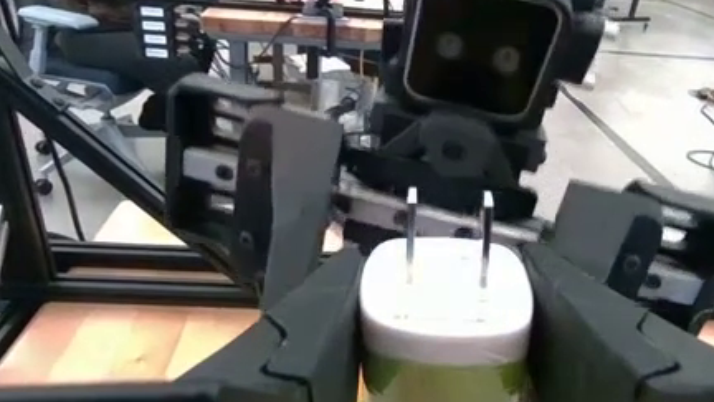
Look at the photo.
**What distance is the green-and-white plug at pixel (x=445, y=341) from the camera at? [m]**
roughly 0.083 m

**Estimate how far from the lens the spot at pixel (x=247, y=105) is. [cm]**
roughly 17.1 cm

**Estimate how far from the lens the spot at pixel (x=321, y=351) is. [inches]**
roughly 2.6 in

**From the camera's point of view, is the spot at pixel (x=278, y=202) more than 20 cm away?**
nope

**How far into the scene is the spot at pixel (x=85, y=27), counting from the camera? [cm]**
roughly 188.9 cm

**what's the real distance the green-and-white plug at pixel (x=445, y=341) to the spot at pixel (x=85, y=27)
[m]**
roughly 2.131 m

